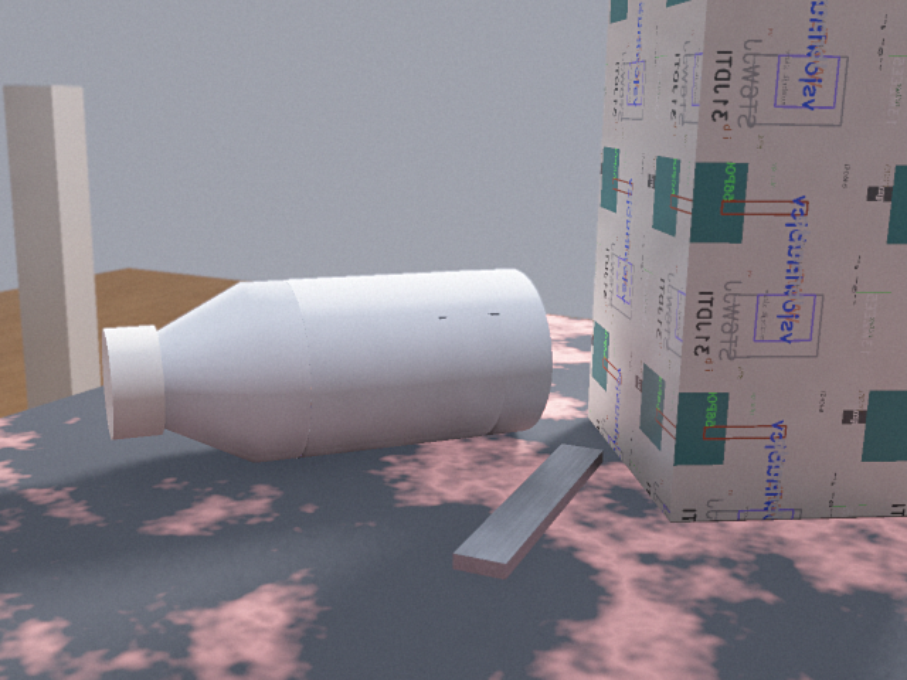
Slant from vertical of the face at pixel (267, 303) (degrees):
61 degrees
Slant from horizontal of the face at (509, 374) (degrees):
89 degrees
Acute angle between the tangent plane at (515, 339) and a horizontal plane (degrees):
67 degrees
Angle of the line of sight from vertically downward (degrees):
77 degrees
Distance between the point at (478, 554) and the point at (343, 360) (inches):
3 inches
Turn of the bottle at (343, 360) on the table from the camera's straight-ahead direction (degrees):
67 degrees
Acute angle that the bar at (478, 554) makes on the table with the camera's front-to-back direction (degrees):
23 degrees
